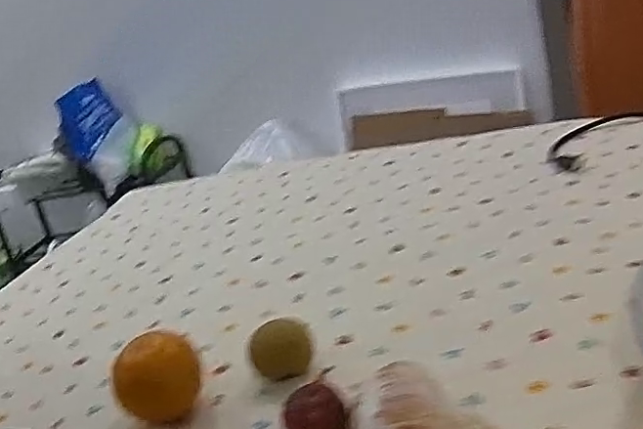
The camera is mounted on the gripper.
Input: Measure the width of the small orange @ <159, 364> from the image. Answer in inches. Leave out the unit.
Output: 1.5
